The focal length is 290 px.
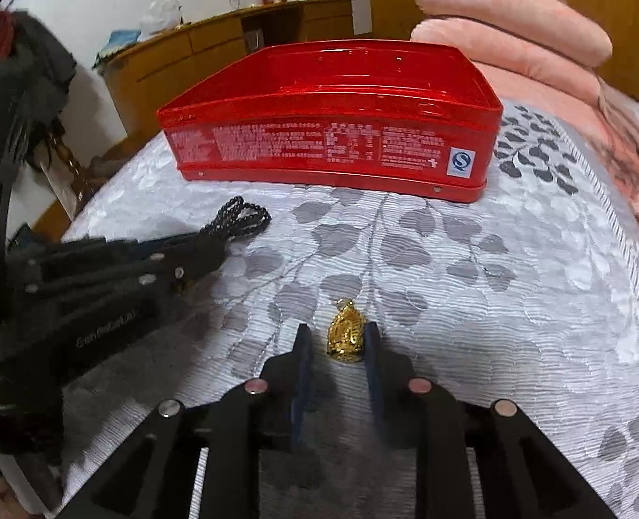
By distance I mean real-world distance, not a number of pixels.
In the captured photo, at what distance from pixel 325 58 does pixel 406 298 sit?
33.0 cm

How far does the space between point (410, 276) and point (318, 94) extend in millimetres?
112

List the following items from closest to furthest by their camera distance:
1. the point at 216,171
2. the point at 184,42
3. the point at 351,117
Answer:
the point at 351,117
the point at 216,171
the point at 184,42

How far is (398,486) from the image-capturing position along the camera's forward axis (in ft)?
0.27

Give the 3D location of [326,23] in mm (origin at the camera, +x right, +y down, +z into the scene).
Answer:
(14, -1980, 1791)

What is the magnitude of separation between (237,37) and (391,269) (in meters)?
1.88

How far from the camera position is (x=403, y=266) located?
0.14 m

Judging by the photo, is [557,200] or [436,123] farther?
[557,200]

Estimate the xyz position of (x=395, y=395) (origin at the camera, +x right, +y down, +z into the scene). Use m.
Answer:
(0.021, 0.038, 0.072)

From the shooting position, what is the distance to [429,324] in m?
0.12

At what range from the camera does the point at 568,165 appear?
0.622 feet

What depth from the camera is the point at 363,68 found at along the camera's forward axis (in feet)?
0.99

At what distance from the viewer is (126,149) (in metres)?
1.46

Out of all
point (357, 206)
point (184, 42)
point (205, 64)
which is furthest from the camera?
point (205, 64)

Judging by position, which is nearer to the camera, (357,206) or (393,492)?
(393,492)

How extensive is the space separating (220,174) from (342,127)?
0.355 ft

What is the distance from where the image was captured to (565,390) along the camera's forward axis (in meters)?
0.09

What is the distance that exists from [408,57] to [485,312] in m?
0.32

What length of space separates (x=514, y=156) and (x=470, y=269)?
0.490 feet

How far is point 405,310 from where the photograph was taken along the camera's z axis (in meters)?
0.13

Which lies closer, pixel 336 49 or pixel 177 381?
pixel 177 381

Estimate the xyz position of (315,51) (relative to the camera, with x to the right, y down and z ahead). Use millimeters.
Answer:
(-10, -269, 300)

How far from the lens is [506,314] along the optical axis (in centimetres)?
11.9
